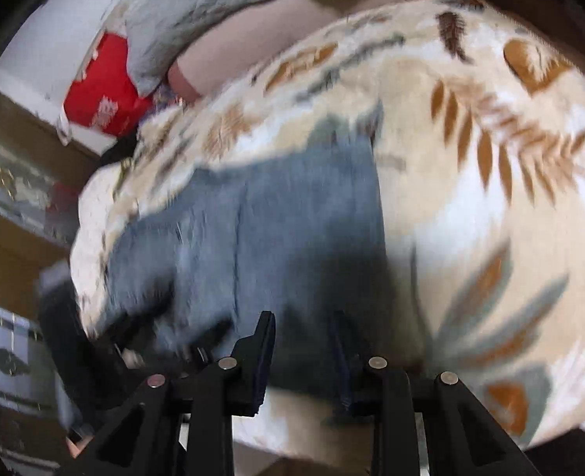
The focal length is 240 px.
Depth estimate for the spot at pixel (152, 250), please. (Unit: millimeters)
268

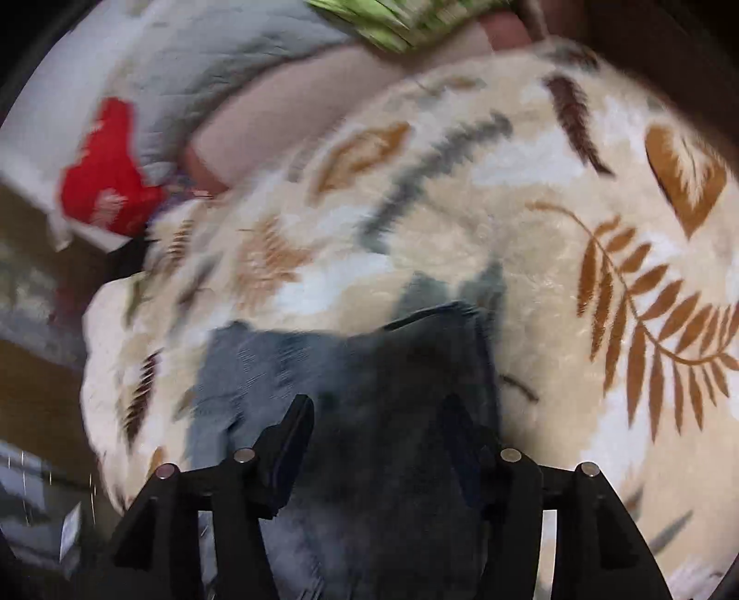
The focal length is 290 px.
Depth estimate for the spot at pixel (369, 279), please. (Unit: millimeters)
197

